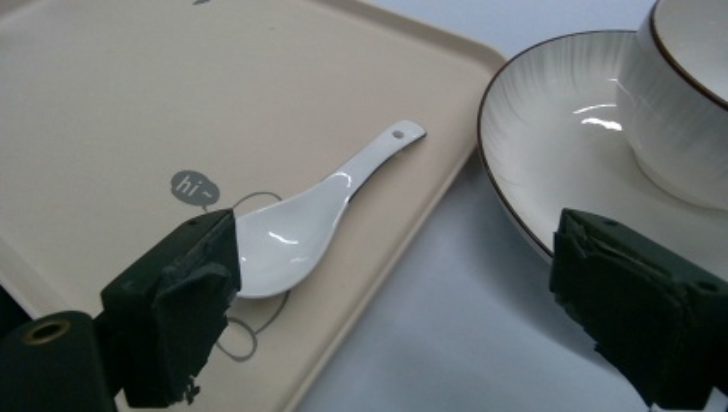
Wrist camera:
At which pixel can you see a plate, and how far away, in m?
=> (557, 145), 0.20 m
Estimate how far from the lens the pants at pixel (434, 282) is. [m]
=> Pants not found.
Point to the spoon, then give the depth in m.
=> (311, 213), 0.18 m
